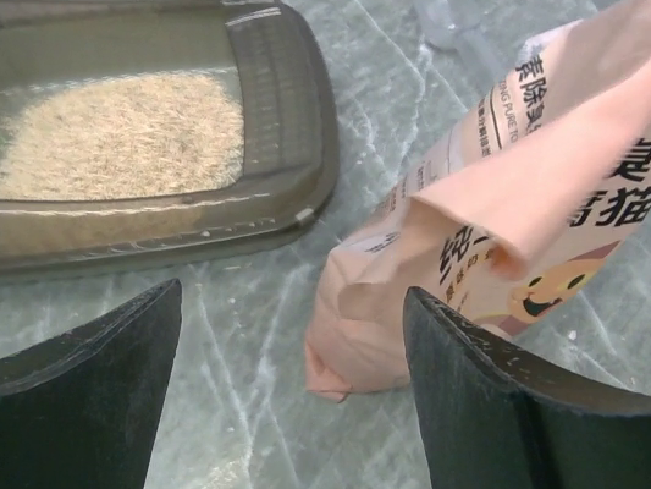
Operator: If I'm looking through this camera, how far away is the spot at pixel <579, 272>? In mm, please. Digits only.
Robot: 252
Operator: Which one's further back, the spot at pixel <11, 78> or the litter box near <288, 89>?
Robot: spot at pixel <11, 78>
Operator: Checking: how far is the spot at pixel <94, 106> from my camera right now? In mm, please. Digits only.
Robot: 452
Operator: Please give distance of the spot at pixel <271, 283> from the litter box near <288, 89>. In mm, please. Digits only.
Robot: 156
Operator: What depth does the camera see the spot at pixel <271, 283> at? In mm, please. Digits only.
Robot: 385
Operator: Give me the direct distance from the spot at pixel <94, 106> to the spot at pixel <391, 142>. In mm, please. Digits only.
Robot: 289
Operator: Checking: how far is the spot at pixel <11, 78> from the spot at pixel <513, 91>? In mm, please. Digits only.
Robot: 473
